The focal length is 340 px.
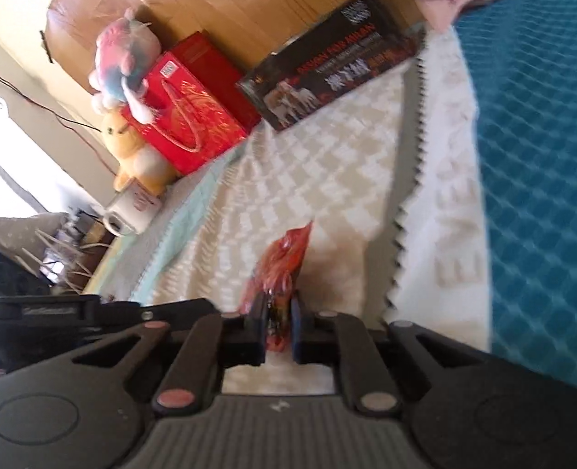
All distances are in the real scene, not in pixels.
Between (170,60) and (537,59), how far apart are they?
49.9cm

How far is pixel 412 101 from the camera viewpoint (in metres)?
0.23

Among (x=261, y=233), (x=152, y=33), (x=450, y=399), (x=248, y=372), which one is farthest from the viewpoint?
(x=152, y=33)

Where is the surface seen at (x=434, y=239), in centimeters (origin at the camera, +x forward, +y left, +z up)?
(13.6, -6.2, -0.2)

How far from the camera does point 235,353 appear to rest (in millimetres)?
86

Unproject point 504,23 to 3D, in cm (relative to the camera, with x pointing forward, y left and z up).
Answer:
(19.5, -17.7, 16.7)

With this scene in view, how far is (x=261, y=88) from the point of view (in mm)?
382

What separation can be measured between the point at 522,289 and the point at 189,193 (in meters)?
0.50

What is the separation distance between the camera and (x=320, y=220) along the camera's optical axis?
0.714 feet

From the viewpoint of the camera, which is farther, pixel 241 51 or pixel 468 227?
pixel 241 51

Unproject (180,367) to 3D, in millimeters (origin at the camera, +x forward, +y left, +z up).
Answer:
(67, 23, -29)

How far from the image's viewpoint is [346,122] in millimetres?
293

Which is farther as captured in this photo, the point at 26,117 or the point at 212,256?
the point at 26,117

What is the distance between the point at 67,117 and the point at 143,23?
0.46 metres

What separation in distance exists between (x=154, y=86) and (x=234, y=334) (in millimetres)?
549

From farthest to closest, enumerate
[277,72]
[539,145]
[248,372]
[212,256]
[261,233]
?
1. [277,72]
2. [212,256]
3. [261,233]
4. [248,372]
5. [539,145]

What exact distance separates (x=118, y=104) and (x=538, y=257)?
682 millimetres

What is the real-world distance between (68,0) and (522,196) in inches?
33.33

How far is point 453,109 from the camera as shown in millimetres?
188

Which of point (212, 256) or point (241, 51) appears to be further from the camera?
point (241, 51)

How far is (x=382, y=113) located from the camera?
25.2 centimetres

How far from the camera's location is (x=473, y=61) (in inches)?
7.88

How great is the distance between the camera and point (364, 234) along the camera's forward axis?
0.589ft
